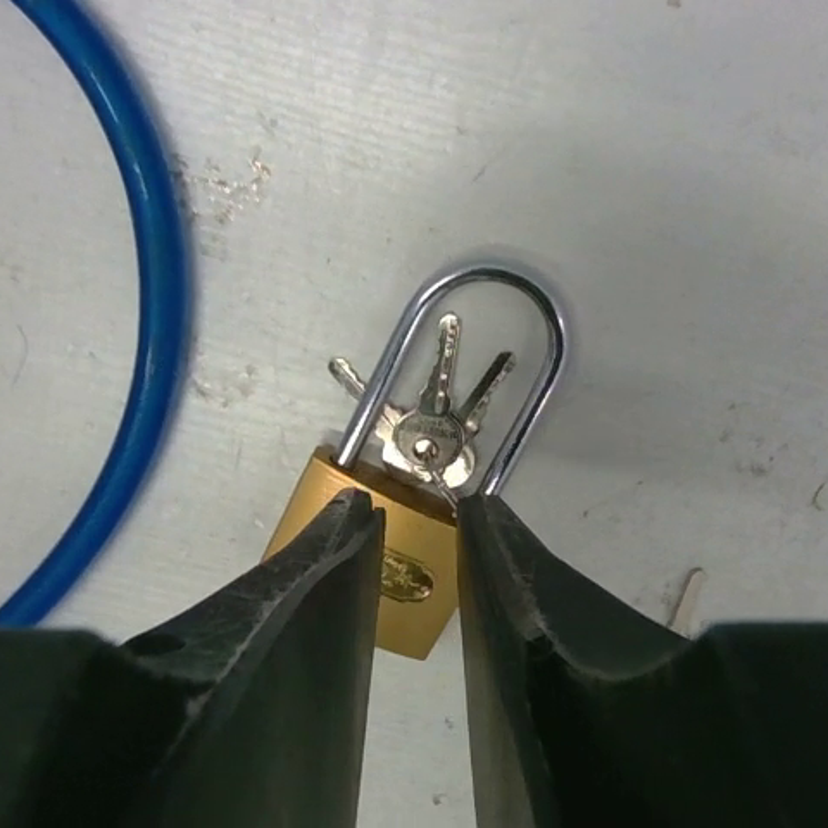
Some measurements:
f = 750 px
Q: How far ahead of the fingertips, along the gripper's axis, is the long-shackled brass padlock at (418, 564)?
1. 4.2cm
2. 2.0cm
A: 2
